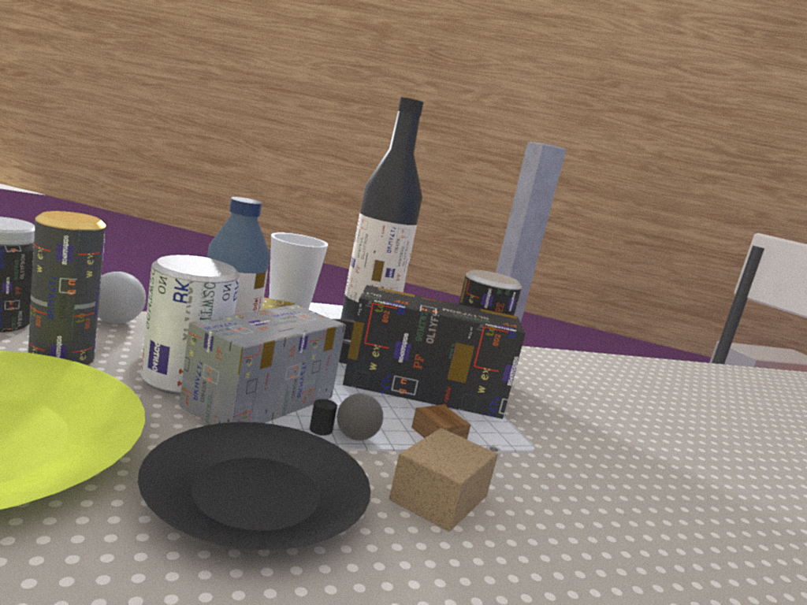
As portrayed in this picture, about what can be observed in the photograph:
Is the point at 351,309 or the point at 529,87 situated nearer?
the point at 351,309

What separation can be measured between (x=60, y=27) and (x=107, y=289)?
448.8 cm

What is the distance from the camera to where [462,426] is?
1.816 feet

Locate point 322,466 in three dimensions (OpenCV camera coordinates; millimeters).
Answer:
(-60, 122, 460)

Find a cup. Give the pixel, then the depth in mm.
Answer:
(295, 267), 794 mm

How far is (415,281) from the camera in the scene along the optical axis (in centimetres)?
410.0

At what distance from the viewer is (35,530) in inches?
13.95

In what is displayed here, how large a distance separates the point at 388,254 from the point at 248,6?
3.76 metres

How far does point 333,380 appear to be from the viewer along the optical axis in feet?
1.95

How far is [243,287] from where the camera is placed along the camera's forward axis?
607 millimetres

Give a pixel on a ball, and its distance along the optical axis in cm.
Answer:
(359,417), 51.0 cm

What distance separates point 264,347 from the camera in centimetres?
49.6

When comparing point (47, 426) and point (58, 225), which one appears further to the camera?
point (58, 225)

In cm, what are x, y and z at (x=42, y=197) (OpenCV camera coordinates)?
(-255.1, -74.4, 439.8)

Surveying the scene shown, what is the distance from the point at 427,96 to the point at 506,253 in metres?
1.89

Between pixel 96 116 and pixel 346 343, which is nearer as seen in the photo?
pixel 346 343

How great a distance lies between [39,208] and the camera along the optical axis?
4.04 meters

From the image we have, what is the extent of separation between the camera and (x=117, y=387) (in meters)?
0.50

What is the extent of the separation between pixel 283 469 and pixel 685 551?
309 mm
